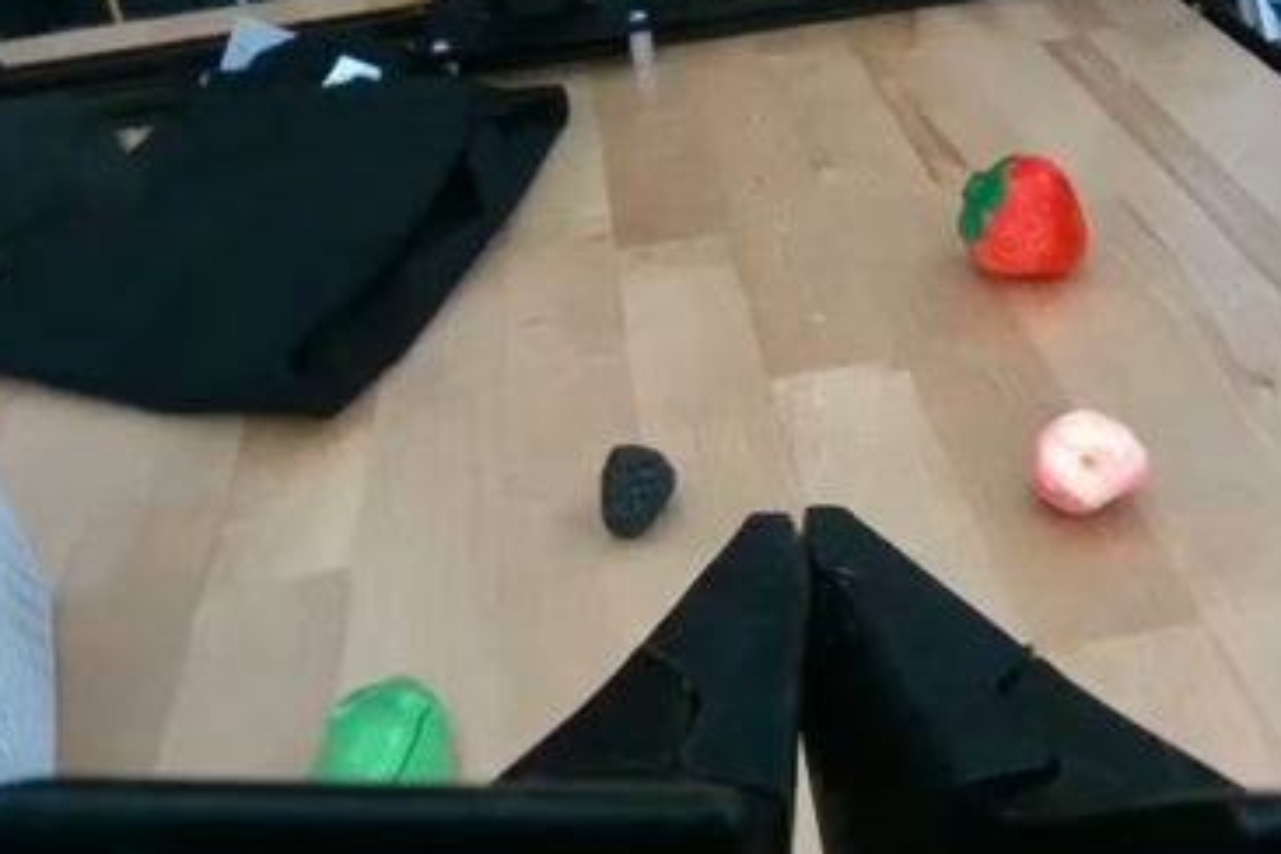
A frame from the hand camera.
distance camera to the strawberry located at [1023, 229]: 16 in
